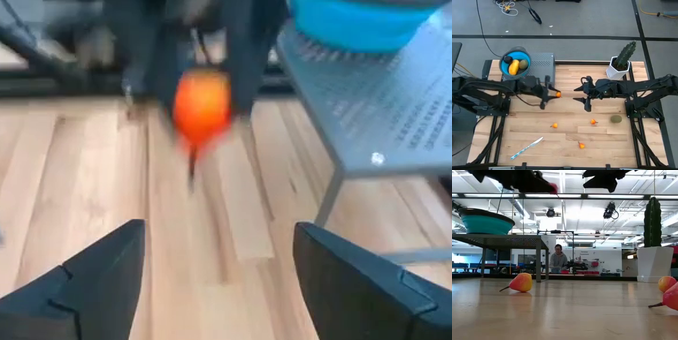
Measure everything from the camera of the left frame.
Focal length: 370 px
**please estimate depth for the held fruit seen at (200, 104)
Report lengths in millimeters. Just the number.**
167

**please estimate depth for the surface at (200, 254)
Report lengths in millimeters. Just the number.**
404

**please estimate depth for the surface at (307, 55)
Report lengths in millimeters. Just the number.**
415

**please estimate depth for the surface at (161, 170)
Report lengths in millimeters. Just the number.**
485

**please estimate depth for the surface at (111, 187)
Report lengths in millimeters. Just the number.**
455

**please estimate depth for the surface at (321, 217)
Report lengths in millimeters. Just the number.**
353

